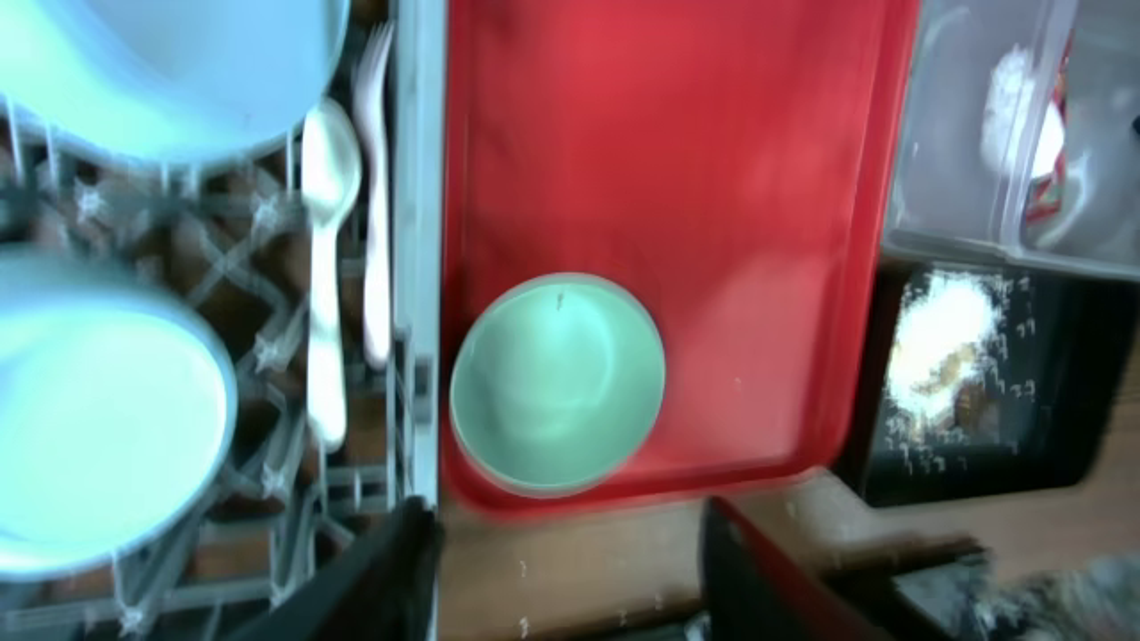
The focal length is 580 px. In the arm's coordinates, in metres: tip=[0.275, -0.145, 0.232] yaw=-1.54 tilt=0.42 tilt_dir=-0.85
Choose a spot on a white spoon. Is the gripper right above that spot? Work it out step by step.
White spoon: pixel (330, 150)
Spot straight below the gripper: (429, 303)
Gap right in the picture ~ -0.044 m
Gap up in the picture ~ 0.077 m
Picture right, in the arm's axes = (cos(yaw), sin(yaw)) = (cos(-1.54), sin(-1.54)) = (0.031, -1.000)
Picture up, in the arm's axes = (-sin(yaw), cos(yaw)) = (1.000, 0.031)
Move = gap right * picture right + gap up * picture up = -0.044 * (0.031, -1.000) + 0.077 * (1.000, 0.031) = (0.076, 0.046) m
Goal = tip + move = (0.275, -0.145) + (0.076, 0.046) = (0.351, -0.099) m
Distance to move = sqrt(0.076**2 + 0.046**2) = 0.089 m
Lined up (within 0.02 m)? 0.089 >= 0.02, so no
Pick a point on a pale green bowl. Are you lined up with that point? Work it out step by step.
Pale green bowl: pixel (560, 364)
Spot straight below the gripper: (429, 303)
Gap right in the picture ~ 0.076 m
Gap up in the picture ~ -0.041 m
Picture right, in the arm's axes = (cos(yaw), sin(yaw)) = (cos(-1.54), sin(-1.54)) = (0.031, -1.000)
Picture up, in the arm's axes = (-sin(yaw), cos(yaw)) = (1.000, 0.031)
Move = gap right * picture right + gap up * picture up = 0.076 * (0.031, -1.000) + (-0.041) * (1.000, 0.031) = (-0.039, -0.077) m
Goal = tip + move = (0.275, -0.145) + (-0.039, -0.077) = (0.236, -0.222) m
Distance to move = sqrt((-0.039)**2 + (-0.077)**2) = 0.086 m
Lined up (within 0.02 m)? 0.086 >= 0.02, so no
